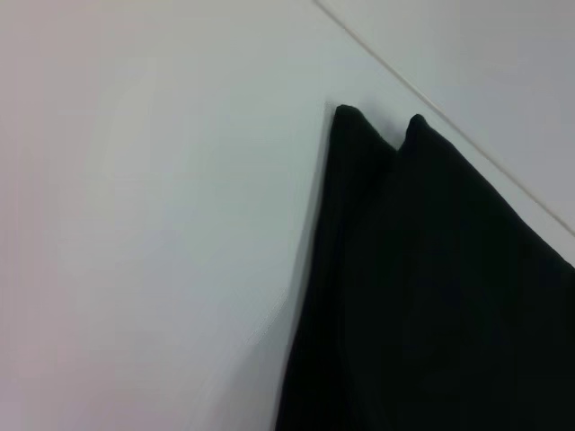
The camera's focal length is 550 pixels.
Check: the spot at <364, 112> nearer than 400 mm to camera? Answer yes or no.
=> Yes.
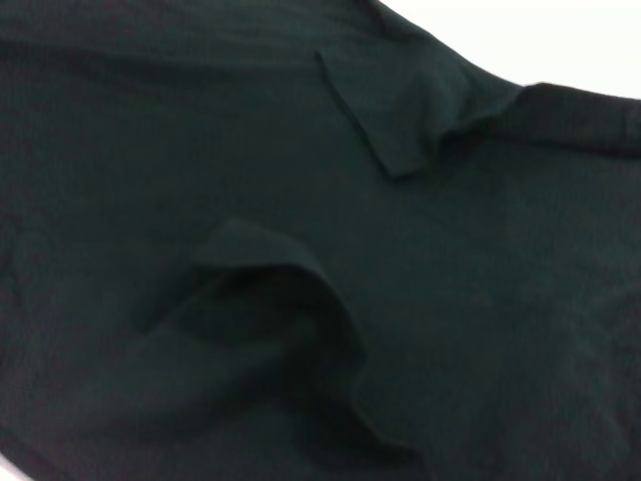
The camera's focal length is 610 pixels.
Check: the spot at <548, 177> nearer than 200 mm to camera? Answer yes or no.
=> No.
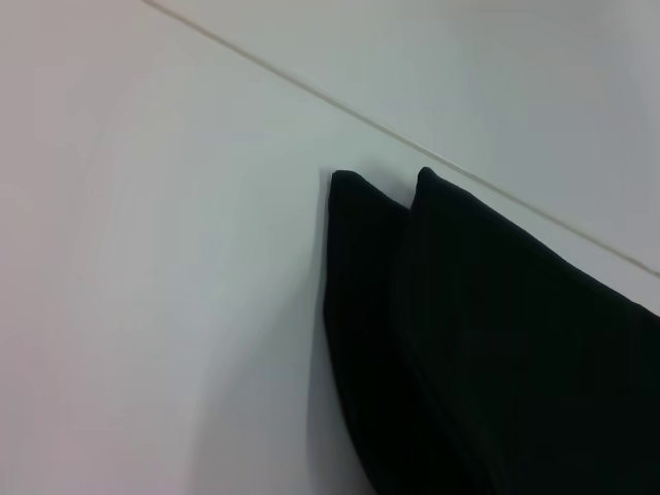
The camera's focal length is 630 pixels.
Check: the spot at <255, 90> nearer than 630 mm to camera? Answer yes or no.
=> Yes.
